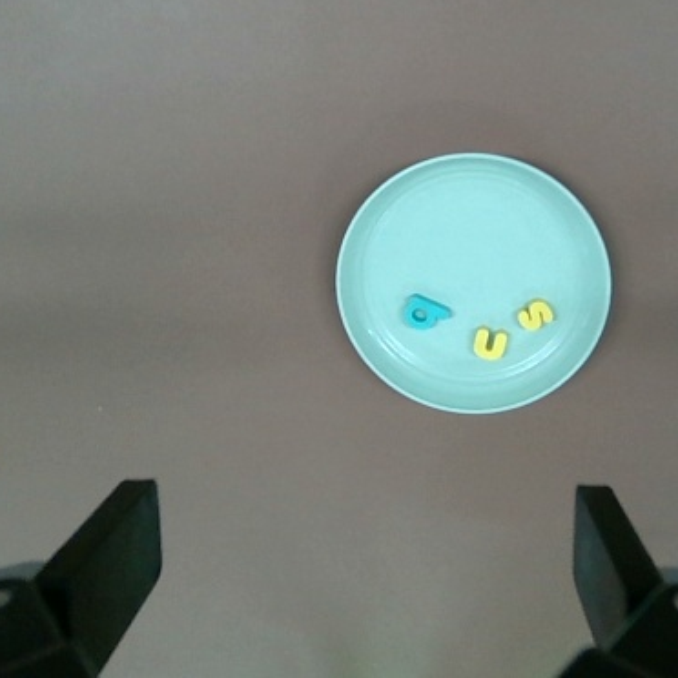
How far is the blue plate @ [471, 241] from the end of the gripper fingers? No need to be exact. 37 centimeters
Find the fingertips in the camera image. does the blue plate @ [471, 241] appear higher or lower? higher
